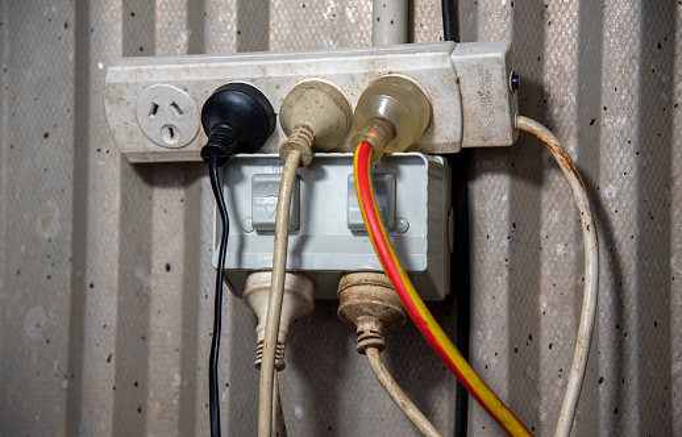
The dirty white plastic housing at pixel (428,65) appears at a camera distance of 21 in.
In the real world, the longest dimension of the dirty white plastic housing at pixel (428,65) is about 9 in.
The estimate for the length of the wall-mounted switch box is 5 in.
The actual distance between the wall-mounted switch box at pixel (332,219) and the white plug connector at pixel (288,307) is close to 2 in.
